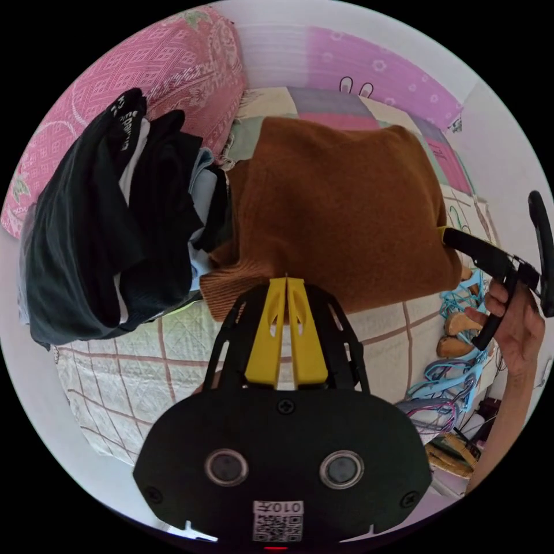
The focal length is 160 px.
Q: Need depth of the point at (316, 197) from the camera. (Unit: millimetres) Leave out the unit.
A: 173
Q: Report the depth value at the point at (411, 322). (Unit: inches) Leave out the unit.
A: 13.5
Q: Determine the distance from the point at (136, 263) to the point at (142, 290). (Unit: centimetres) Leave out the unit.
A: 2.0
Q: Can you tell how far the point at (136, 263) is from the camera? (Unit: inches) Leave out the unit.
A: 3.3
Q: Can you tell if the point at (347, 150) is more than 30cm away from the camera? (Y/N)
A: N
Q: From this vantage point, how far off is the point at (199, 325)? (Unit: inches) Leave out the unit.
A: 13.0
